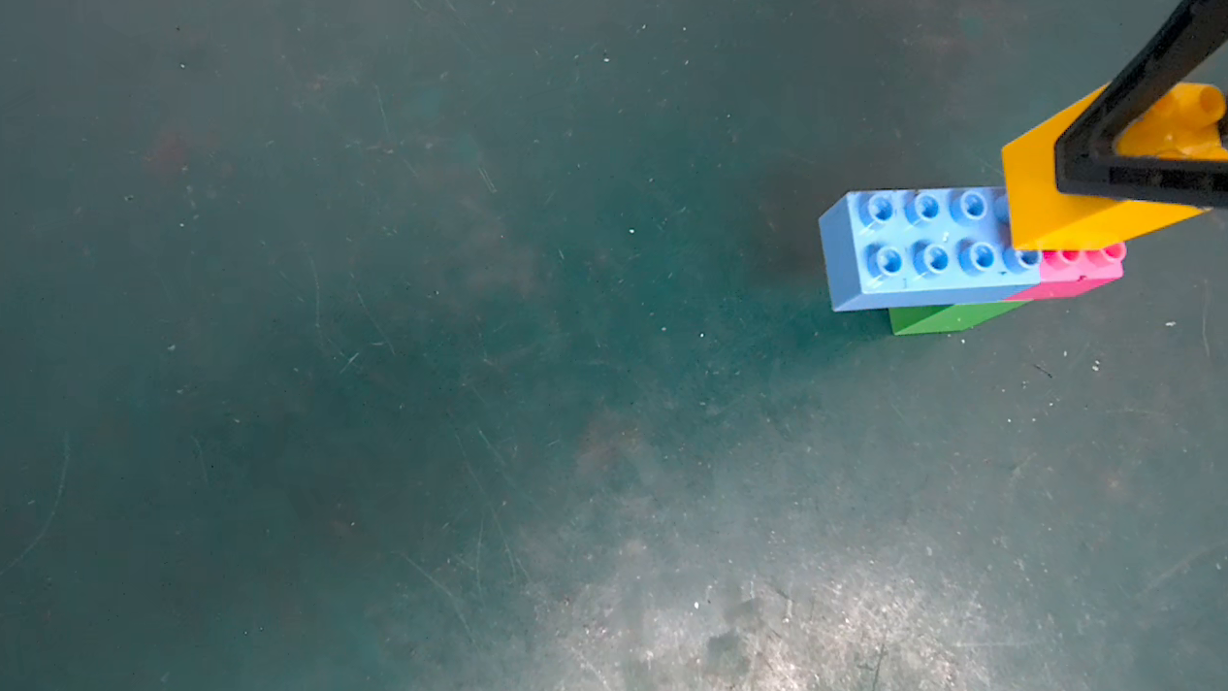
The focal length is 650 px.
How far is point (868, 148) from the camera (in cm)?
27.4
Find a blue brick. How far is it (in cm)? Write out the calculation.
Position in the image: (915, 246)
Edge pixels: (825, 252), (1010, 242)
Apparent span = sqrt((1010 - 825)^2 + (252 - 242)^2) = 185 px
Physical span: about 5.8 cm
Depth = focal length * physical span / apparent span = 650 * 5.8 / 185 = 20.4 cm
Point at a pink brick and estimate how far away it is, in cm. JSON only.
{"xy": [1076, 271], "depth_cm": 21.0}
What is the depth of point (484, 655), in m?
0.219
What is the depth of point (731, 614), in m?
0.233
